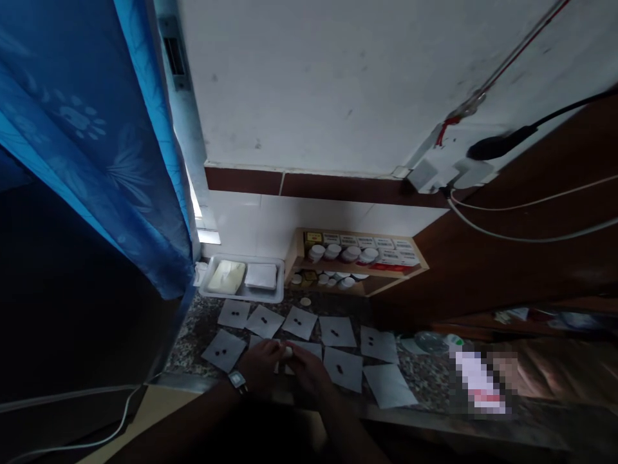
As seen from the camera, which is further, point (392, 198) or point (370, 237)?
point (370, 237)

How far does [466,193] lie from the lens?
49.2 centimetres

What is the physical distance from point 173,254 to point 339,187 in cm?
60.4

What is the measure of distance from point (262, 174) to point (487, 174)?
1.163ft

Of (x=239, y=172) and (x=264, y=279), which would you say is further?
(x=264, y=279)

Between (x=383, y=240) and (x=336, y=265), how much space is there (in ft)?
0.480

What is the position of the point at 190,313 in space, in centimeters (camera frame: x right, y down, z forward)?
(-37.2, 34.9, 57.9)

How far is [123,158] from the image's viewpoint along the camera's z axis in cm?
21.4

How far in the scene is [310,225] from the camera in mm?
569

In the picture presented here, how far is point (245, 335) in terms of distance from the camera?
1.921 ft

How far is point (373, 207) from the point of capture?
1.704 ft

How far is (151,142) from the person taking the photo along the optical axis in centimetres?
24.7

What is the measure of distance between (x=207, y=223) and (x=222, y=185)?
11.52 inches

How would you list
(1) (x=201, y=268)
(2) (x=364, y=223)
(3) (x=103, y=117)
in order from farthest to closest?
(1) (x=201, y=268) > (2) (x=364, y=223) > (3) (x=103, y=117)

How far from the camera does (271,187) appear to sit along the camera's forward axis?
17.02 inches

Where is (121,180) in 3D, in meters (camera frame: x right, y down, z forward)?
(-0.275, -0.104, 0.242)

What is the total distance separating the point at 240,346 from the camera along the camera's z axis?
0.556m

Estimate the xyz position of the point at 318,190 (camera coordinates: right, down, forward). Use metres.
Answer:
(0.015, -0.115, 0.446)

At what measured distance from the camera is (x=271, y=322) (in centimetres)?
63.0

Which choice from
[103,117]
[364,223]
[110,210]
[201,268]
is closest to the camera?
[103,117]

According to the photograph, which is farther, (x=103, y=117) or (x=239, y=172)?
(x=239, y=172)

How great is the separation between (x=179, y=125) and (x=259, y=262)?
1.914ft

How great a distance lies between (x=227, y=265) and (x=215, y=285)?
0.320 ft
